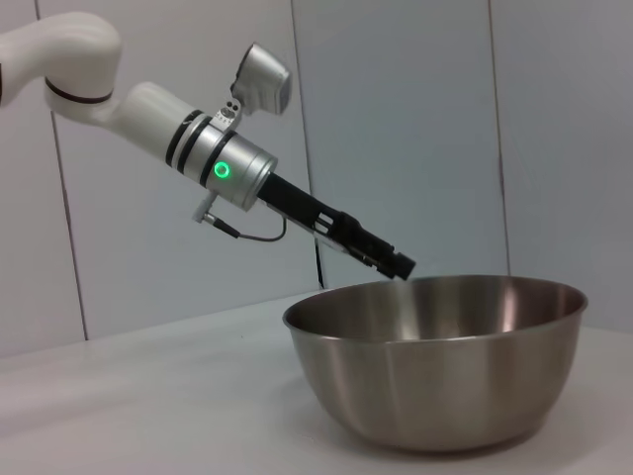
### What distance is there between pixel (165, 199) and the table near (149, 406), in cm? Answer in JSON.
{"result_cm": 40.8}

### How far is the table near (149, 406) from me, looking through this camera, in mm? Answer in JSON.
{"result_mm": 554}

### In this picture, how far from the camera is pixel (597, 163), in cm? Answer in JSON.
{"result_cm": 63.8}

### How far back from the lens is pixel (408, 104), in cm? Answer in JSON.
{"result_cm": 84.2}

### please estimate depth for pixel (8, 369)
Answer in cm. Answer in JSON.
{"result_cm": 72.7}

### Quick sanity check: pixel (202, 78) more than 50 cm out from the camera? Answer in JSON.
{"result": true}

